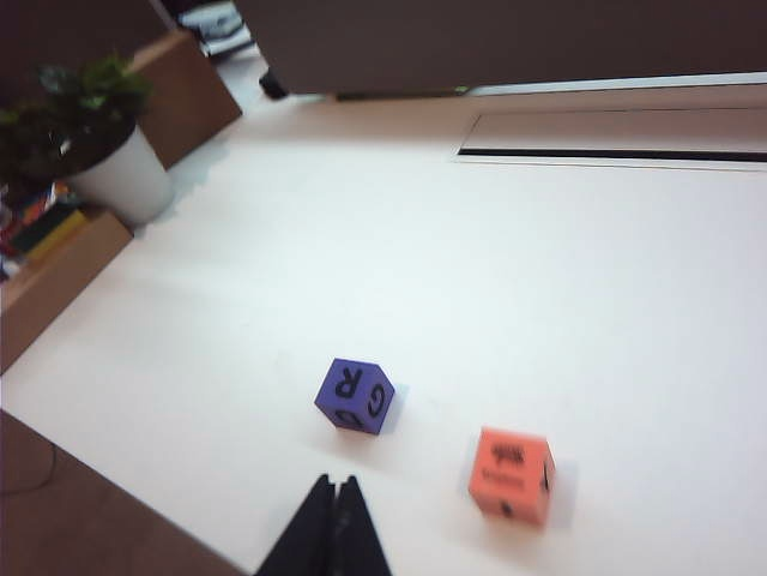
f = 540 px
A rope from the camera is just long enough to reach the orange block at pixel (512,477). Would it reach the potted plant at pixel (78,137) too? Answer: No.
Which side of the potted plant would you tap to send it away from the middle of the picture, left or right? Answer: Right.
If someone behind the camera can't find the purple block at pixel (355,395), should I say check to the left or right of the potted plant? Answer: Right.
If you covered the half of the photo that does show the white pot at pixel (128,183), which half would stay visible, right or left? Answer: Right.
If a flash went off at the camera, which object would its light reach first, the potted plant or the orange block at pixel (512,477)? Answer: The orange block.
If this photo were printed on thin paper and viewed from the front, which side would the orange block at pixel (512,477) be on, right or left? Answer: Right.
